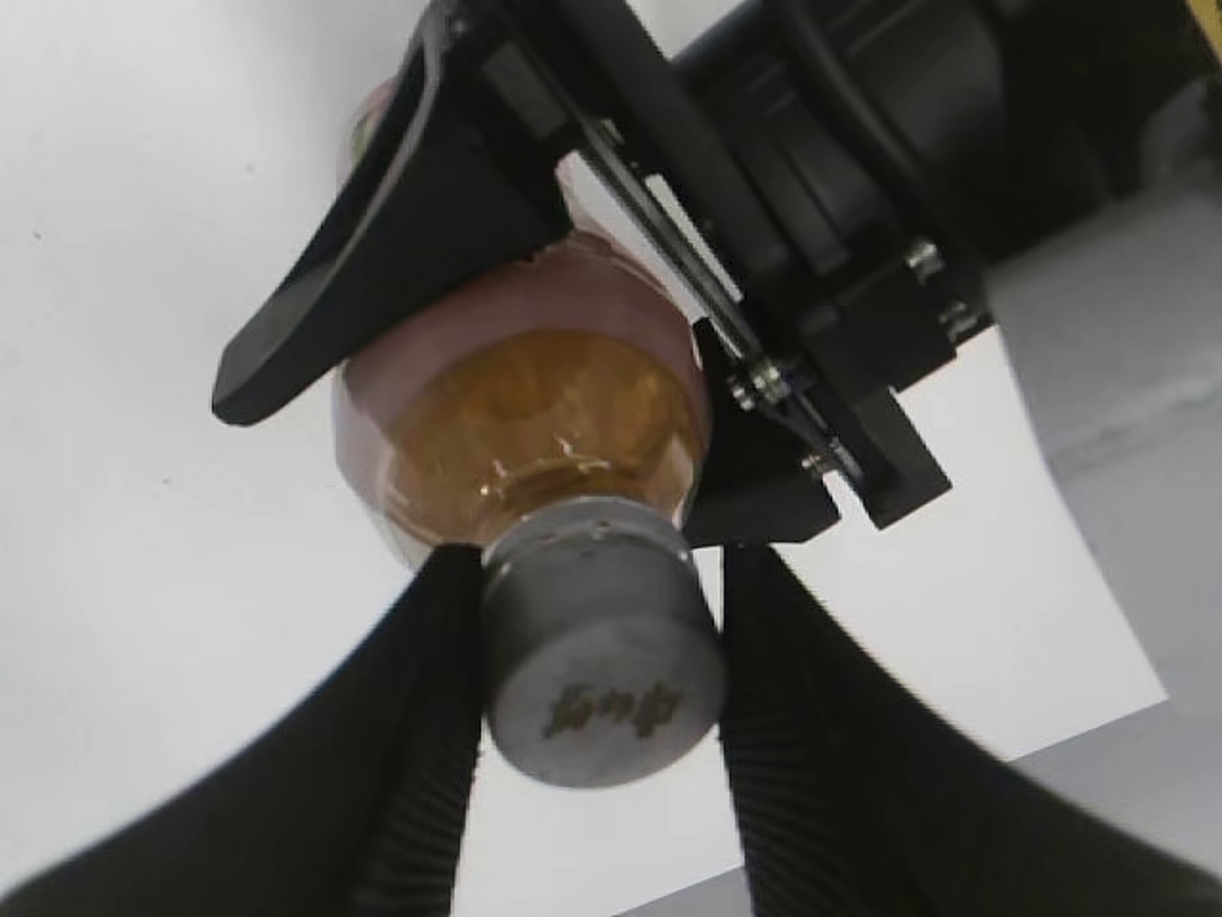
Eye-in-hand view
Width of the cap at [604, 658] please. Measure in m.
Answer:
0.027 m
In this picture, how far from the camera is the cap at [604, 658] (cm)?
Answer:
10.4 cm
